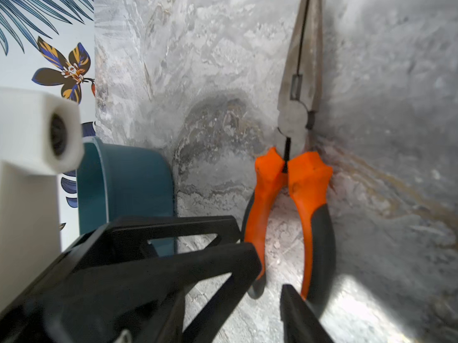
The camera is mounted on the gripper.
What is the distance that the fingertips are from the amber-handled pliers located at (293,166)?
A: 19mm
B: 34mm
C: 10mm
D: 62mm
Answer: D
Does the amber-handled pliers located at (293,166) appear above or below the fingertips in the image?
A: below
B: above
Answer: B
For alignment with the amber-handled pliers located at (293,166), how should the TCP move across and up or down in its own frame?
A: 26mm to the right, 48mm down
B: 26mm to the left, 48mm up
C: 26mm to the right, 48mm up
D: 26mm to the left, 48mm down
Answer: C
